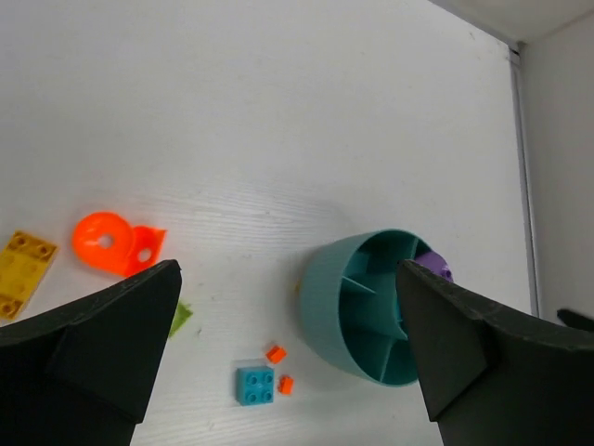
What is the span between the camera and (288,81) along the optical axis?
436mm

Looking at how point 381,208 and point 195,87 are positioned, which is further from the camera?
point 381,208

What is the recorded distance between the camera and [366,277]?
376mm

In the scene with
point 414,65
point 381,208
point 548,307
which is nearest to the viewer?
point 381,208

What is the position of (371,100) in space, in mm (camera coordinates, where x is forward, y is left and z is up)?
(497, -99, 175)

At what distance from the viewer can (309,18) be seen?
18.36 inches

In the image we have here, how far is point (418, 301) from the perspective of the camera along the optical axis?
0.408 feet

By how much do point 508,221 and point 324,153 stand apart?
369 millimetres

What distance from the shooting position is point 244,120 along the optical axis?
0.401 meters

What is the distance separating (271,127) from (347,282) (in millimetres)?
199

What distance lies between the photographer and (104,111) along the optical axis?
1.097 feet

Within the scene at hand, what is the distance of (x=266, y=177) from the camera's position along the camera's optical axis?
404 mm

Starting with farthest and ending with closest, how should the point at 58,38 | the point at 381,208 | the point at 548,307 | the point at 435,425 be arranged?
the point at 548,307
the point at 381,208
the point at 58,38
the point at 435,425

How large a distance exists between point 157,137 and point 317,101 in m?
0.202

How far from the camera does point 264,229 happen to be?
39.4cm

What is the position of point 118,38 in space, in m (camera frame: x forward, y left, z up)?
(0.350, 0.176, 0.184)

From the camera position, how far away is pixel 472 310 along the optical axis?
0.090m

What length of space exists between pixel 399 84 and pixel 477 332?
0.513 meters

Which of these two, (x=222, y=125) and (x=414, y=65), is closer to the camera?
(x=222, y=125)

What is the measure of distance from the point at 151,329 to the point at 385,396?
0.391 metres

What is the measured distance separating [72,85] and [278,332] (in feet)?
1.009

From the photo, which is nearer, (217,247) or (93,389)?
(93,389)

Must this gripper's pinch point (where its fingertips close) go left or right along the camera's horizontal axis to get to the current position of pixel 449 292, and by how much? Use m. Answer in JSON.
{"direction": "right", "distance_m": 0.049}

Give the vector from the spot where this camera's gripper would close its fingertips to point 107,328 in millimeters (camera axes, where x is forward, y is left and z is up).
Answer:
(-54, 45, -10)

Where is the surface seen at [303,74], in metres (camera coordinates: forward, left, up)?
(0.449, -0.005, 0.190)

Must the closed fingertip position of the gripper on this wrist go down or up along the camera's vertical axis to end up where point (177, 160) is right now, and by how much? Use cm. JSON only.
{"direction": "up", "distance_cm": 8.4}

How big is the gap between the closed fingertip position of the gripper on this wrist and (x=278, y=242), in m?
0.251
